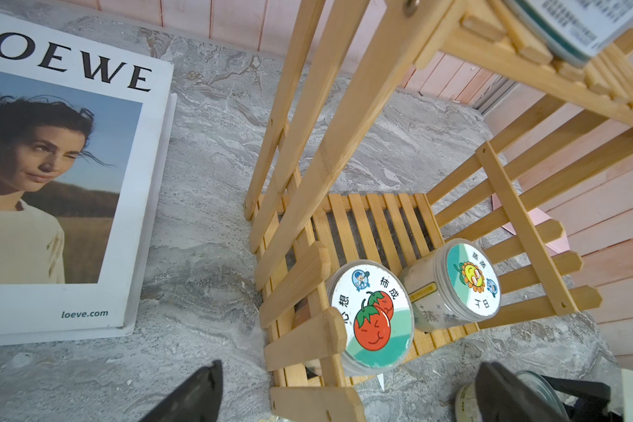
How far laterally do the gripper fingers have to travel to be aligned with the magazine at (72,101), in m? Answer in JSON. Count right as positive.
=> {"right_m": -0.251}
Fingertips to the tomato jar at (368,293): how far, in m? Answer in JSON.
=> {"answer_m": 0.127}
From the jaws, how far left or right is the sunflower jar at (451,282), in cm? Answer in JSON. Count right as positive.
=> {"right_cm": 10.1}
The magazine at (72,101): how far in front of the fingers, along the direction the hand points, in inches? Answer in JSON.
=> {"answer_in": 8.0}
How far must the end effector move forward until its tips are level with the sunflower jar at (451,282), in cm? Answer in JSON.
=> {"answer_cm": 15.1}
